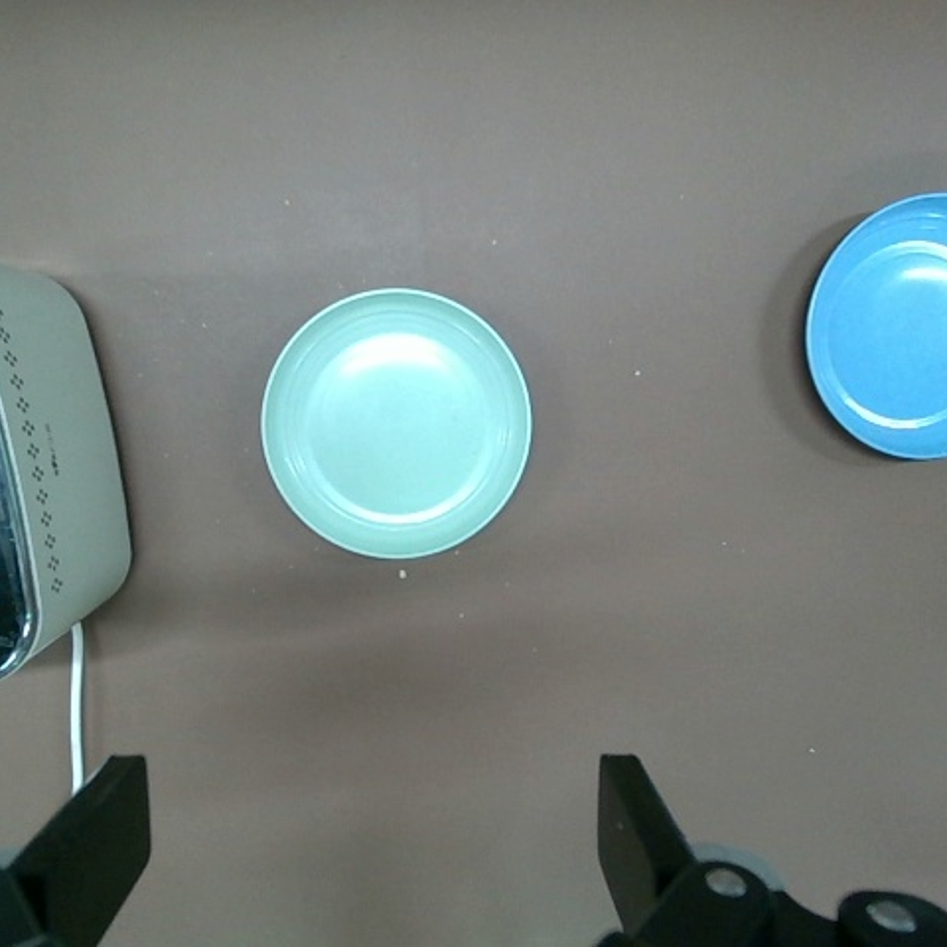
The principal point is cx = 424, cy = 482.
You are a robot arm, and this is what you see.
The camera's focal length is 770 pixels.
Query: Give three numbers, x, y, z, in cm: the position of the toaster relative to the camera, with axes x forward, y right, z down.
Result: [45.6, -22.3, -1.6]
